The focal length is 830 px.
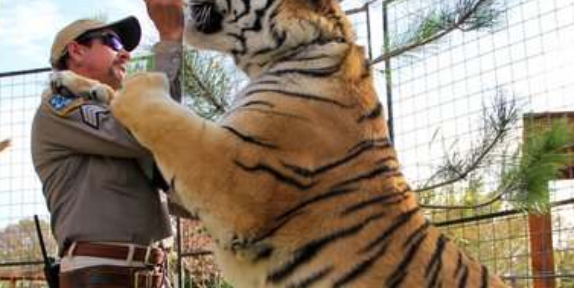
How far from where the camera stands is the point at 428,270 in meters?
3.05

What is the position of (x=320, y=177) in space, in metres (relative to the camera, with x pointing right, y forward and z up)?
(0.12, 3.02, -0.12)

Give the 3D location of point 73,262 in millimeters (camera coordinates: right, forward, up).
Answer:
(-870, 3369, -484)

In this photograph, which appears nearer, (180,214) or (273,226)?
(273,226)

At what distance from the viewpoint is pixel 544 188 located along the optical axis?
619 centimetres

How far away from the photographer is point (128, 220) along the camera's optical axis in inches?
135

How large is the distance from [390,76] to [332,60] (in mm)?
3678

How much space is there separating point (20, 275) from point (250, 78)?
722cm

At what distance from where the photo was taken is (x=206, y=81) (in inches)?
268

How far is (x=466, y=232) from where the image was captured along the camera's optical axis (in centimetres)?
782

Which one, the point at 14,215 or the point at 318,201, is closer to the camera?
the point at 318,201

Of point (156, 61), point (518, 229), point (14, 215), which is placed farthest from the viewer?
point (14, 215)

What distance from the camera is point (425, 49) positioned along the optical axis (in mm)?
6750

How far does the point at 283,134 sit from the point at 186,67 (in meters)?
3.88

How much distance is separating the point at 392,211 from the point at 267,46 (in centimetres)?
87

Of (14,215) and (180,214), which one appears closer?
(180,214)

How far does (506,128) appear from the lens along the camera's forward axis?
6.29 meters

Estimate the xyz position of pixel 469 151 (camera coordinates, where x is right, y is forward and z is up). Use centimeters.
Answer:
(140, 646, -6)

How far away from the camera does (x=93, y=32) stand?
388cm

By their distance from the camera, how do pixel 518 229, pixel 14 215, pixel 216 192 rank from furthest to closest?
pixel 14 215 → pixel 518 229 → pixel 216 192

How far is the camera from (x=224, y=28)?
3.55m

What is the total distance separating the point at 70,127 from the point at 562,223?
476 centimetres

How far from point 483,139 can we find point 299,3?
3.26 metres
